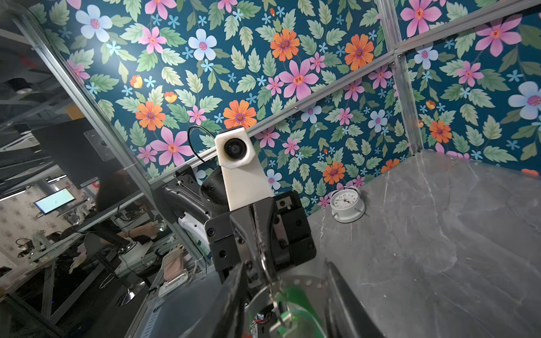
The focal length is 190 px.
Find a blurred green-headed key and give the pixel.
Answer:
(292, 297)

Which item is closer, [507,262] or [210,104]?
[507,262]

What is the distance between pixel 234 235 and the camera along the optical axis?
0.608ft

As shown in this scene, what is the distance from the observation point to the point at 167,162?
679 mm

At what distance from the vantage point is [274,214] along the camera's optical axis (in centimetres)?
18.0

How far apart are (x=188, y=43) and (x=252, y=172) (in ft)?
2.007

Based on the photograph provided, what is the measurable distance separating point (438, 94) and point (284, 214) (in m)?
0.760

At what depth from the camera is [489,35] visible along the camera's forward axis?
47.1 cm

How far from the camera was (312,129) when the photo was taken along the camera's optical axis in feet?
2.497

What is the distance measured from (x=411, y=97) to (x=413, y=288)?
663 millimetres

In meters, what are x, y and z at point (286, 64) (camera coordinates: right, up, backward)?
(0.012, 0.333, -0.682)

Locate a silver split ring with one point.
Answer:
(265, 265)

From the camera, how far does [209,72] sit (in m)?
0.641

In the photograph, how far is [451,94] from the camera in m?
0.622

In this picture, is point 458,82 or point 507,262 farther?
point 458,82

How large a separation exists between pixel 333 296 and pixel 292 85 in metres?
0.704

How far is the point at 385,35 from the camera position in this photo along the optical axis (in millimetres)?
717

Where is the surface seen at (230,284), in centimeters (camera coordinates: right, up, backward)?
(-2.2, -4.8, -7.9)
